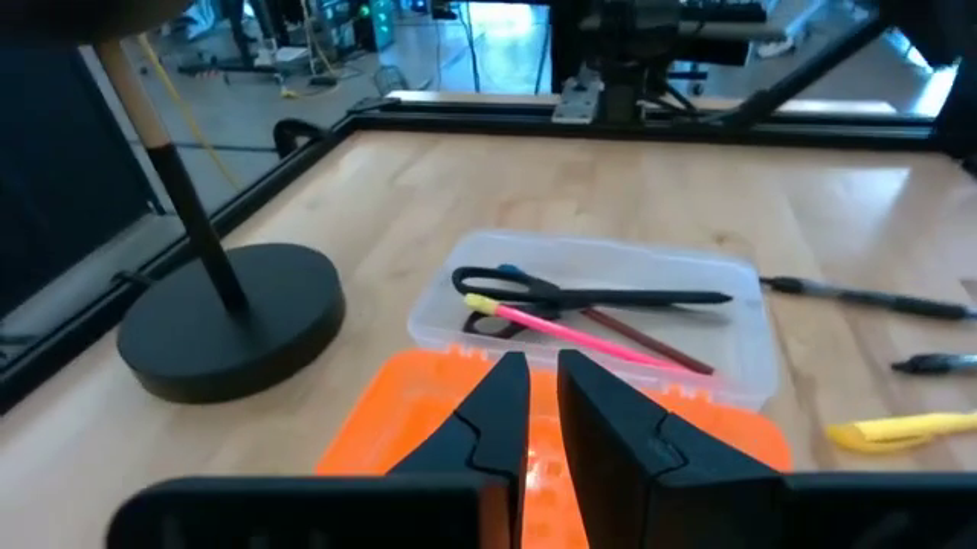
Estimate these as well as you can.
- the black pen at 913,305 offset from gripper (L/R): right by 290 mm
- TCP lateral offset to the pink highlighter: left by 15 mm
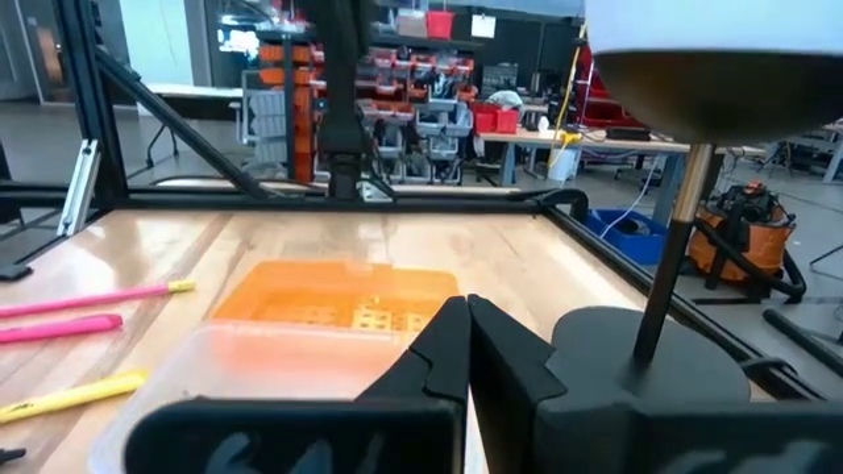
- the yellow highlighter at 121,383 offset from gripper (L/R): left by 234 mm
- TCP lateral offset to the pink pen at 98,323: left by 303 mm
